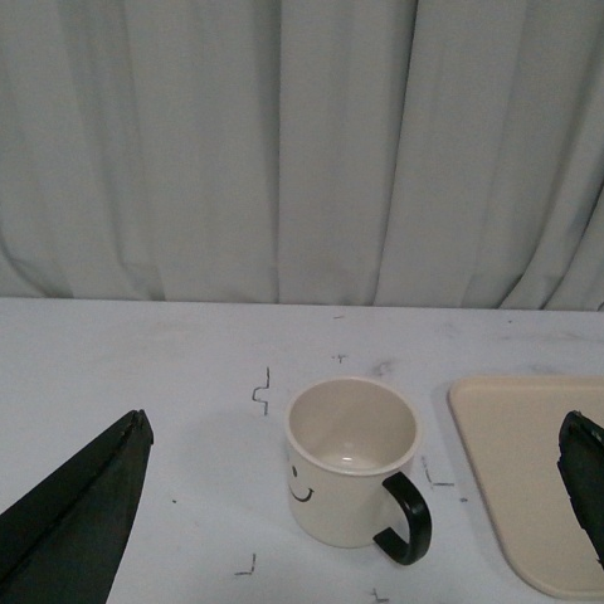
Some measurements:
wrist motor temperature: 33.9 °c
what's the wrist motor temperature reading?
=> the wrist motor is reading 33.9 °c.
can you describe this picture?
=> a cream mug with a smiley face and a black handle sits on a white marked-up surface beside a flat beige item, with a pale curtain behind and dark gripper fingers at the edges.
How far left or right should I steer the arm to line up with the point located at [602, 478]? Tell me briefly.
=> About 4.4 cm to the right, I think.
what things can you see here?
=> there's a cream mug with a black handle, a flat beige item with rounded corners, a white table and a pale grey curtain.
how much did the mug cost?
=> can't tell from a photo
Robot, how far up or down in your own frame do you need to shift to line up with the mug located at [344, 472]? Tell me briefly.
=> 16.7 cm down.
